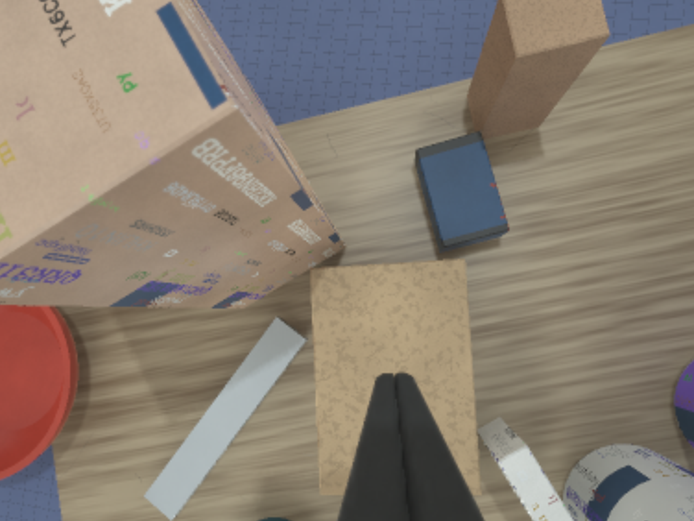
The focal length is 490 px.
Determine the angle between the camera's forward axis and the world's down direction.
Approximately 8°.
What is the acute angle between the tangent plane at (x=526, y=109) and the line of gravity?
Approximately 0°.
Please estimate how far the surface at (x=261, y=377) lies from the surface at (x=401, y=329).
Approximately 9 cm.
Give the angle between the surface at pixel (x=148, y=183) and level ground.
Approximately 90°.
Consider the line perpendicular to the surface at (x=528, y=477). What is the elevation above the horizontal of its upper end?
Approximately 90°.
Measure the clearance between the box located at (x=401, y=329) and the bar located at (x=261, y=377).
Approximately 1 cm.
